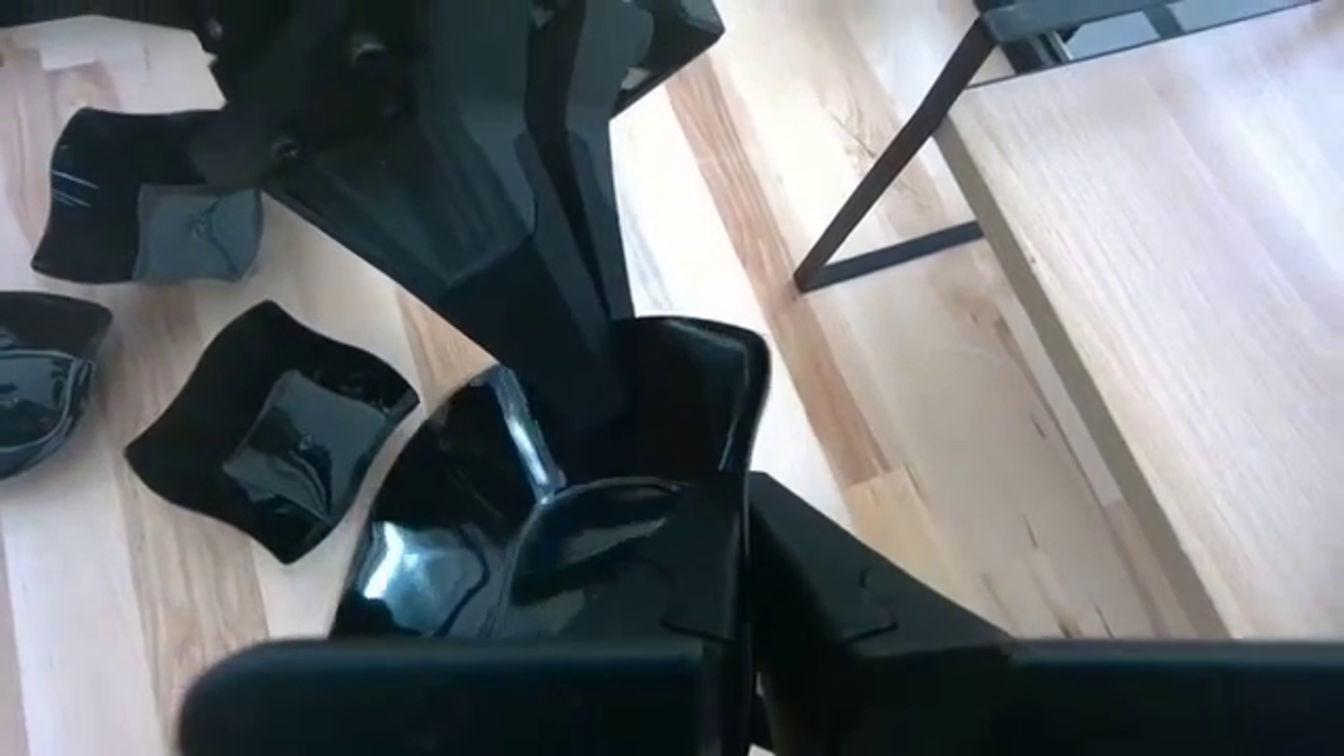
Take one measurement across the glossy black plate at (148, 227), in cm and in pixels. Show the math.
True span ≈ 7.7 cm
Opposite edges: (146, 279), (149, 113)
Span in the image = sqrt((149 - 146)^2 + (279 - 113)^2) = 166 px
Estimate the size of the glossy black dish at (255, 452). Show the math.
True span ≈ 8.3 cm
Opposite edges: (212, 517), (328, 339)
Span in the image = sqrt((328 - 212)^2 + (517 - 339)^2) = 212 px
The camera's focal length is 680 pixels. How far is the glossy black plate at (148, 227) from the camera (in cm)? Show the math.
Distance from the camera = focal length * true span / span in the image = 680 * 7.7 / 166 = 31.5 cm
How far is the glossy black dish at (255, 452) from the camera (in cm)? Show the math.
Distance from the camera = focal length * true span / span in the image = 680 * 8.3 / 212 = 26.6 cm
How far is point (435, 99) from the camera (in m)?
0.101
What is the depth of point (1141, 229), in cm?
22.4
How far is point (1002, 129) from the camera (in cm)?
22.9
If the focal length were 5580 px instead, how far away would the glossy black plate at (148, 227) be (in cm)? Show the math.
Distance from the camera = focal length * true span / span in the image = 5580 * 7.7 / 166 = 258.8 cm
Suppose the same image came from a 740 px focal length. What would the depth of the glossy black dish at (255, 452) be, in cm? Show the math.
Distance from the camera = focal length * true span / span in the image = 740 * 8.3 / 212 = 29.0 cm
